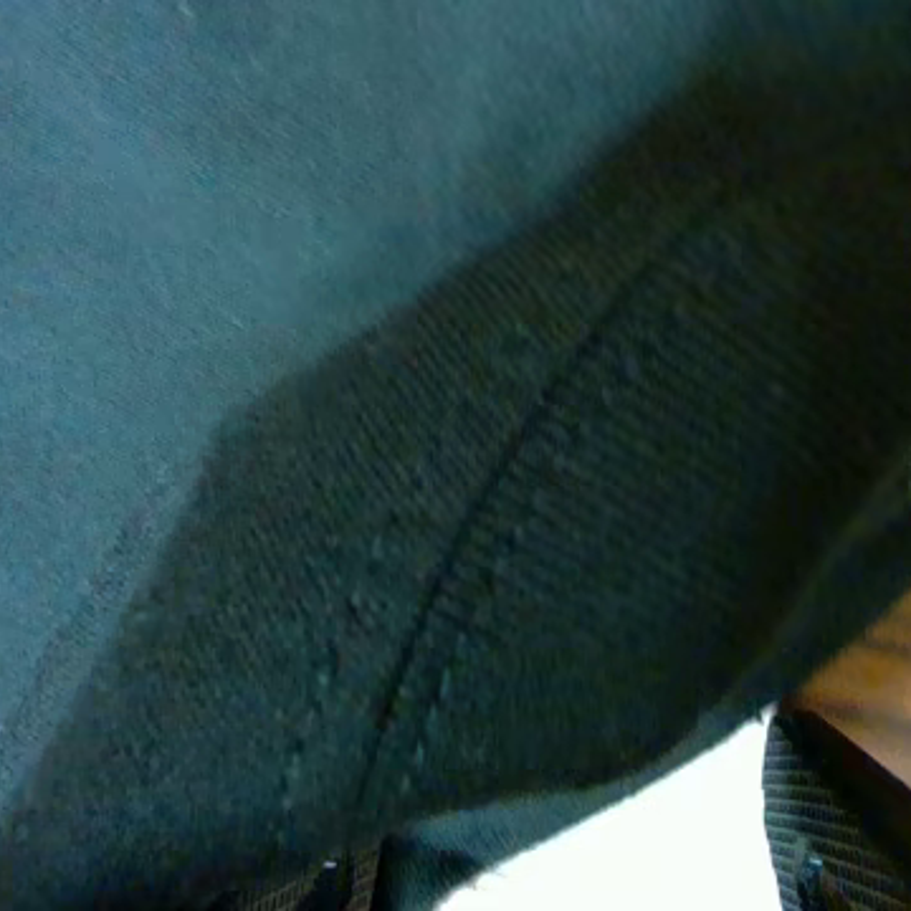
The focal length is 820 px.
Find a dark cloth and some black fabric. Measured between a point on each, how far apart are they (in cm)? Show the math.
Dark cloth: pixel (390, 353), depth ≈ 9.3 cm
Black fabric: pixel (537, 532), depth ≈ 8.4 cm
Difference across the image ≈ 2.6 cm
Depth difference = 9.3 - 8.4 = 0.9 cm
Total distance = sqrt(difference across the image^2 + depth difference^2) = sqrt(2.6^2 + 0.9^2) = 2.8 cm
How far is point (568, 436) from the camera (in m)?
0.083
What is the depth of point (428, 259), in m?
0.092
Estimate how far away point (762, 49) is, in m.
0.078
